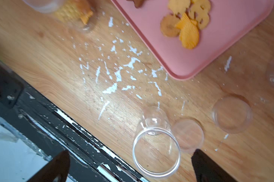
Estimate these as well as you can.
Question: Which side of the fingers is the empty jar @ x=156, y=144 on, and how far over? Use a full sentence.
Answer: Taken left-right from the claw, the empty jar @ x=156, y=144 is located 5.5 centimetres to the right.

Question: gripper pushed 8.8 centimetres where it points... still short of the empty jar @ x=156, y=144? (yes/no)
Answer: Yes

